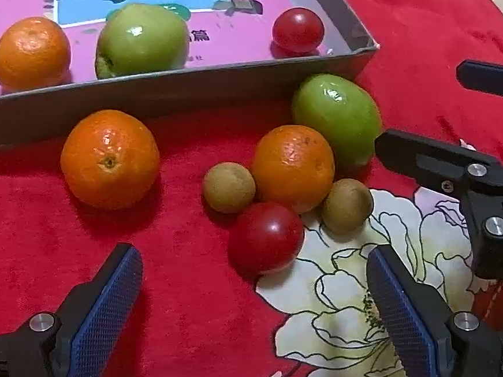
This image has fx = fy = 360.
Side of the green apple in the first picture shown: left.
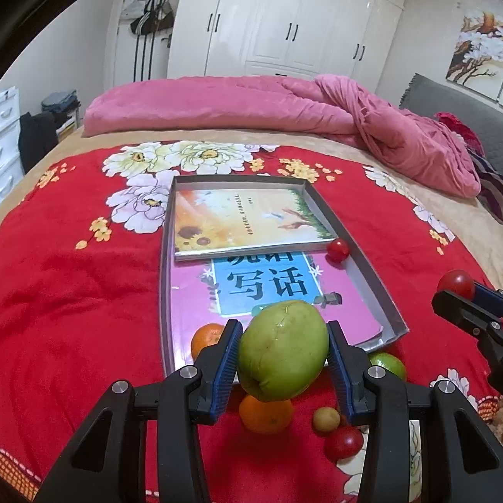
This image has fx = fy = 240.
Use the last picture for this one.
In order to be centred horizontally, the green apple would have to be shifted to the left.
